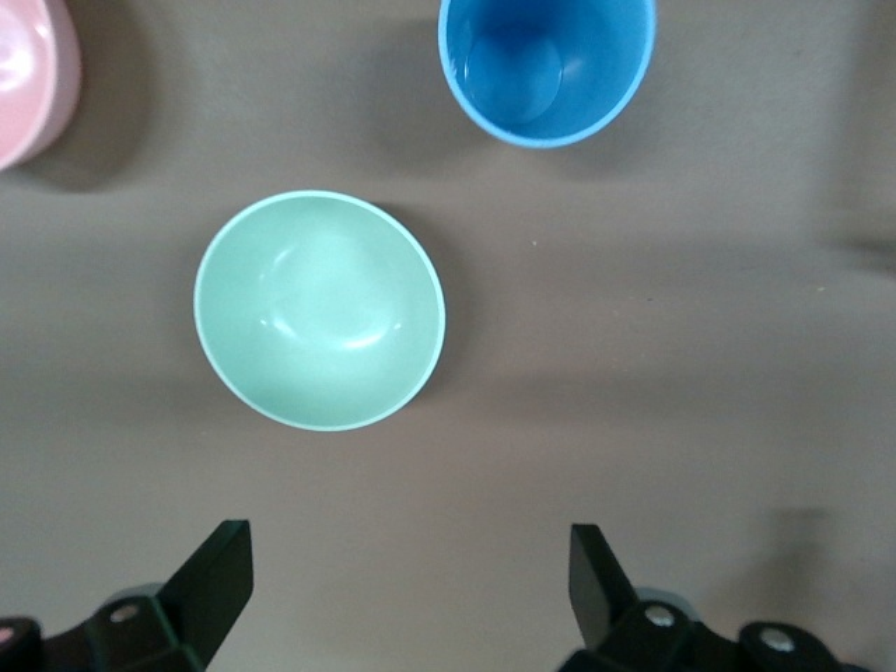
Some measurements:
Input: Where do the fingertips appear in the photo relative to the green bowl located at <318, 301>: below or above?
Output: The fingertips appear below the green bowl located at <318, 301> in the photo.
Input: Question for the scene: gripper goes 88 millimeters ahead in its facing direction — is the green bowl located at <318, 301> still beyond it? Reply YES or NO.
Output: YES
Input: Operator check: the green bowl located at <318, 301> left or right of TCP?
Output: Left, judging by the image.
